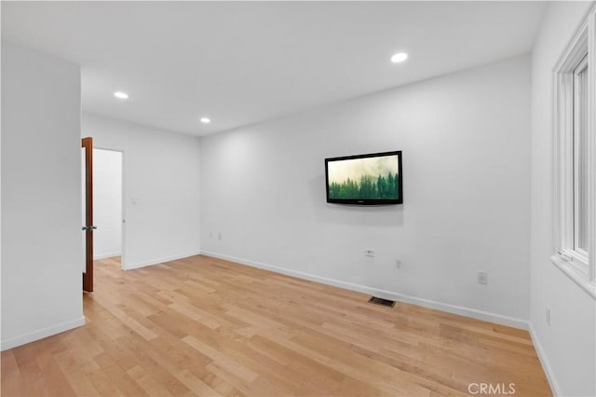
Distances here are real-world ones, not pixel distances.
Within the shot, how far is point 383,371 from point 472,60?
9.74 feet

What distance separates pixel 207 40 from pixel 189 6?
403 mm

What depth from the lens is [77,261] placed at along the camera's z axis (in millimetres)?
2641

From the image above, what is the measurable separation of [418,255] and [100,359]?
326 centimetres

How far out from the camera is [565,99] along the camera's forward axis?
172 cm

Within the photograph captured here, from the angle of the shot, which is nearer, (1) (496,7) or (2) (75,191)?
(1) (496,7)

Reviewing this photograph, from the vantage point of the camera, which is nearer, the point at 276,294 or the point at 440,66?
the point at 440,66

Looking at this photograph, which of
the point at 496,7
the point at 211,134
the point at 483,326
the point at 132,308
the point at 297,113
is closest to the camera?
the point at 496,7

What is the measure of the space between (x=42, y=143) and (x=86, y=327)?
6.13 feet

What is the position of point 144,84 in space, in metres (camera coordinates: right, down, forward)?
(-1.86, -1.39, 3.11)

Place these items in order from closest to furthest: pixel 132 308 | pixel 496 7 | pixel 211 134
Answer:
pixel 496 7 → pixel 132 308 → pixel 211 134

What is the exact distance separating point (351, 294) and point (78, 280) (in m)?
3.11

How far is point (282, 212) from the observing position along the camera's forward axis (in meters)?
4.38

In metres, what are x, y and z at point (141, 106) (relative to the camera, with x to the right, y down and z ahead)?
(-2.38, -1.39, 3.88)

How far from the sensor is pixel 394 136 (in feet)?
10.6

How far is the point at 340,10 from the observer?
74.3 inches

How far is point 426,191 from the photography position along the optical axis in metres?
3.00

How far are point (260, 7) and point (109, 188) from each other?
5766mm

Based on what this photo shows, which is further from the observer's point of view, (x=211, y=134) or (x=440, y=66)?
(x=211, y=134)

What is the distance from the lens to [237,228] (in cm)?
511

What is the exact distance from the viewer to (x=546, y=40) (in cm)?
195

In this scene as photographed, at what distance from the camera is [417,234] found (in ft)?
10.0

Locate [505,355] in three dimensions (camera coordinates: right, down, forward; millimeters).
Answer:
(1686, 1277, 2082)
